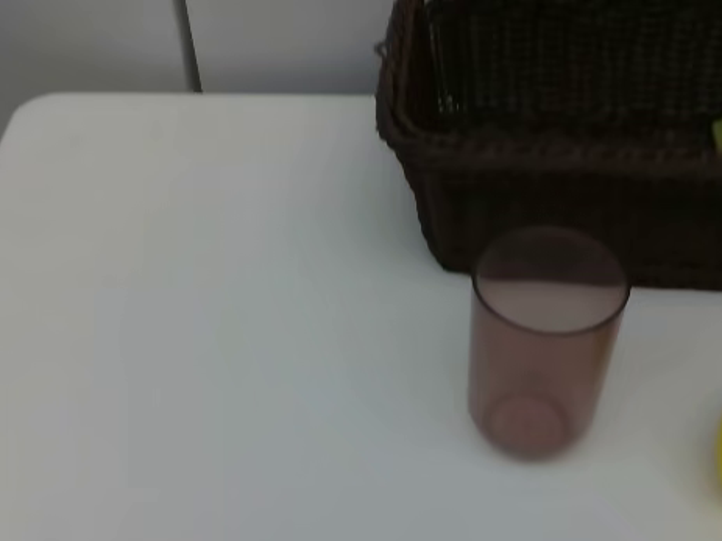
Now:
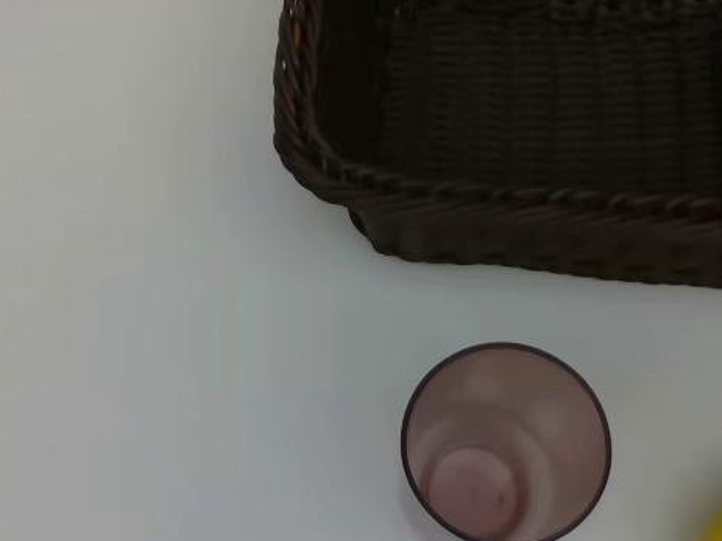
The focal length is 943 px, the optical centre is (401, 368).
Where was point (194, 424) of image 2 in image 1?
[294, 365]
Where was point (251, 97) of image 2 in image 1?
[347, 179]
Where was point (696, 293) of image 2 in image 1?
[696, 294]
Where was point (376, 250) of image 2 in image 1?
[443, 266]
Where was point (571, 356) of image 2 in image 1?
hidden
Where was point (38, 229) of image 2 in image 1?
[182, 248]
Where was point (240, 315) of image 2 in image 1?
[333, 300]
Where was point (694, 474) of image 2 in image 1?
[709, 408]
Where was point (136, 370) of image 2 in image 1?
[250, 331]
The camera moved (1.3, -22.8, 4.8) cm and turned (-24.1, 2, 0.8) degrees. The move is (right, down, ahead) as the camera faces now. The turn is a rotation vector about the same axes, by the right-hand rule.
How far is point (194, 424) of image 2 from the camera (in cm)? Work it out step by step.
Match in image 1: (294, 365)
Lens distortion: small
Without the rotation = (294, 365) rotated by (24.1, -2, -0.8) degrees = (245, -57)
Shift in y = -57 - 424 = -481 px
Pixels from centre = -57 - 368 = -425 px
Depth = (focal length * move down - pixels from centre * move ahead) / shift = (943 * (-22.8) - (-425) * 4.8) / (-481) = (-21500.4 - (-2040)) / (-481) = -19460.4 / (-481) = 40.5 cm
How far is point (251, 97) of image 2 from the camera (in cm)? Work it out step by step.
Match in image 1: (347, 179)
Lens distortion: small
Without the rotation = (347, 179) rotated by (24.1, -2, -0.8) degrees = (293, -303)
Shift in y = -303 - 97 = -400 px
Pixels from centre = -303 - 368 = -671 px
Depth = (focal length * move down - pixels from centre * move ahead) / shift = (943 * (-22.8) - (-671) * 4.8) / (-400) = (-21500.4 - (-3220.8)) / (-400) = -18279.6 / (-400) = 45.7 cm
